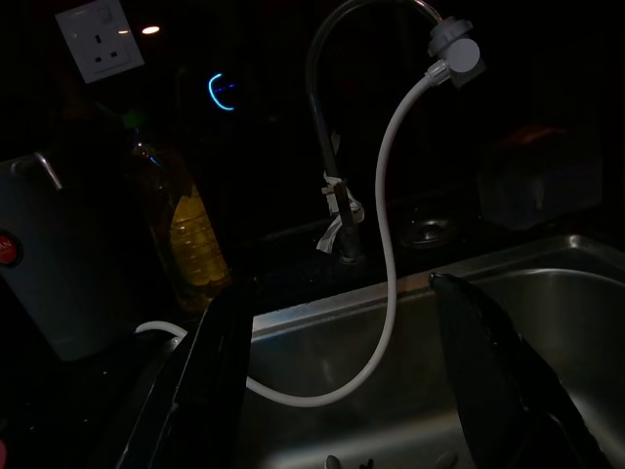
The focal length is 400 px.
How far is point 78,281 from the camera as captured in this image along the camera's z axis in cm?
43.6

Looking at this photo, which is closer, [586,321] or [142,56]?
[586,321]

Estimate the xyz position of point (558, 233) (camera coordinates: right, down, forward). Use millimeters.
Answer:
(286, 8, 454)

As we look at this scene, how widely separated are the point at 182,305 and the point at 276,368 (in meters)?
0.150

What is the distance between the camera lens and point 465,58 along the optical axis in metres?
0.337

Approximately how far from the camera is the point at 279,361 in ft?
1.534

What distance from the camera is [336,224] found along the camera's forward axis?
0.455 m

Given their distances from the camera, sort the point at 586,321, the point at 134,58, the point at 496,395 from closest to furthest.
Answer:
the point at 496,395, the point at 586,321, the point at 134,58

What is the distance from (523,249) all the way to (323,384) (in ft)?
0.936

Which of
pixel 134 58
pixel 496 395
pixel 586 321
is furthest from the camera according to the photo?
pixel 134 58

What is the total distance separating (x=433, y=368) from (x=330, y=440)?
0.507ft

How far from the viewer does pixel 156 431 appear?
0.194 ft

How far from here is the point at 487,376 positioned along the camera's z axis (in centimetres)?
7.4

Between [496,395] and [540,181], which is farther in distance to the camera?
[540,181]

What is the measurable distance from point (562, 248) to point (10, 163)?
598 millimetres

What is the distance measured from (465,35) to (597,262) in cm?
27.1

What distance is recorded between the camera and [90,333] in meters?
0.447

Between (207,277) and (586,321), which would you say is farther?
(207,277)

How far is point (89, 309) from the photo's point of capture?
44.4 cm

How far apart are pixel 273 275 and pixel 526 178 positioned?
0.334 m

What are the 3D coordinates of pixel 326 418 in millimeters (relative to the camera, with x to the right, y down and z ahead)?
(18, 236, 480)

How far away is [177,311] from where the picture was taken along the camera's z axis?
513 mm

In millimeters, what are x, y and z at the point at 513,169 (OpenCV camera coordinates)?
(231, -65, 451)
